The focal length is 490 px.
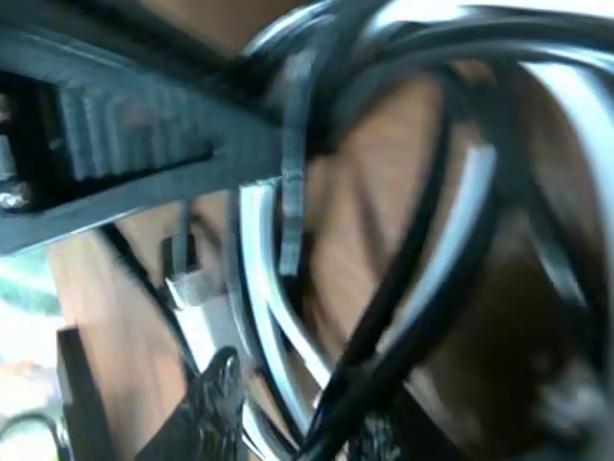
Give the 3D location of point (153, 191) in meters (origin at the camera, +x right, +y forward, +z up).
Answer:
(-0.036, 0.112, 0.009)

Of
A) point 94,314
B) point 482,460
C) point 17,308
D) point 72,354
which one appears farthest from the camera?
point 17,308

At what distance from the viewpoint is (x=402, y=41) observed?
0.097 meters

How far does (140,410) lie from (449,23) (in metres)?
0.300

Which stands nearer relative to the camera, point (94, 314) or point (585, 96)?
point (585, 96)

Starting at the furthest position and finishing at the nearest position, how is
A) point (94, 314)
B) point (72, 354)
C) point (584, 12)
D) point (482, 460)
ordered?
point (72, 354), point (94, 314), point (482, 460), point (584, 12)

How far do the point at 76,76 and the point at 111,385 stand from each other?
346mm

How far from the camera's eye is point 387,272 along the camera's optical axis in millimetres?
106

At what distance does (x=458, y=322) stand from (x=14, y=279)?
929 mm

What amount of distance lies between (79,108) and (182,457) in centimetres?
7.4

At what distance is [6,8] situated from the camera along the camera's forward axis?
0.089 m

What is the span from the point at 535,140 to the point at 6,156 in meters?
0.103

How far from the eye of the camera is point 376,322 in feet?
0.341

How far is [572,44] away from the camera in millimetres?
72

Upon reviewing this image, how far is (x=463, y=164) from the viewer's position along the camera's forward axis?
9.1 cm

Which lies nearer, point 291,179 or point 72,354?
point 291,179

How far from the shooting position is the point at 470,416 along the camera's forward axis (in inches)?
3.73

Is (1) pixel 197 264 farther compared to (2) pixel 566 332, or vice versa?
(1) pixel 197 264

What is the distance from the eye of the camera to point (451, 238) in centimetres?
9.4

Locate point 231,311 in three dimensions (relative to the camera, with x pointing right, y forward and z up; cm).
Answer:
(-2.6, 16.9, -2.8)

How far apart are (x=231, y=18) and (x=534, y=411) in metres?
0.142

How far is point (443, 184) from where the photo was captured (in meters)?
0.095

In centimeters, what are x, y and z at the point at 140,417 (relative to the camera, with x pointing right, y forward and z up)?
(-10.7, 31.3, -12.0)
